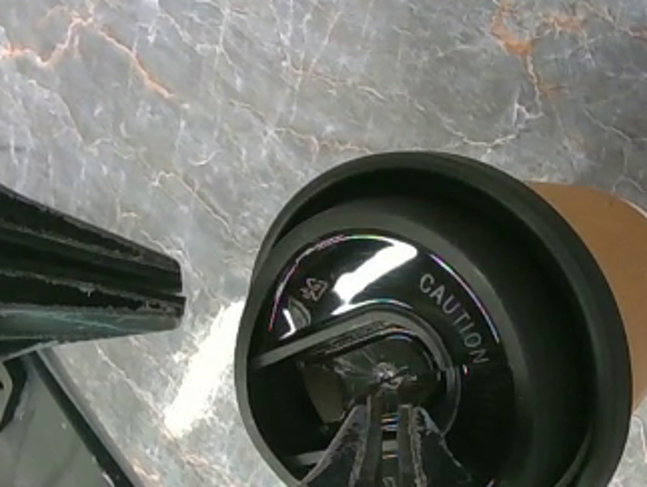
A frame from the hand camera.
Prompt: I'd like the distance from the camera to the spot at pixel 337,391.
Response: 16.2 centimeters

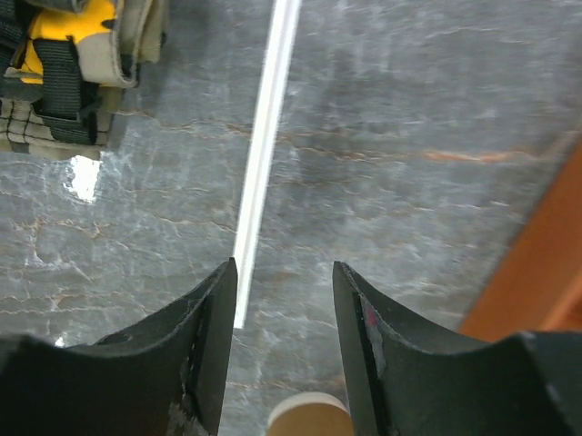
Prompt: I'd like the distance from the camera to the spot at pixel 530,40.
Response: 18.6 centimeters

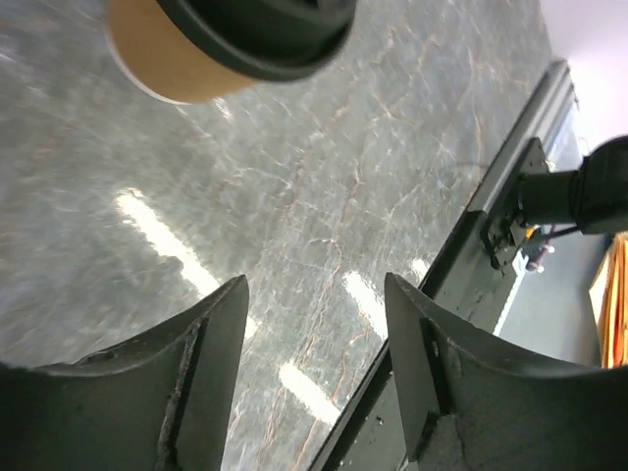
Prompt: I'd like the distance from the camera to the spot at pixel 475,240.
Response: 41.0 centimeters

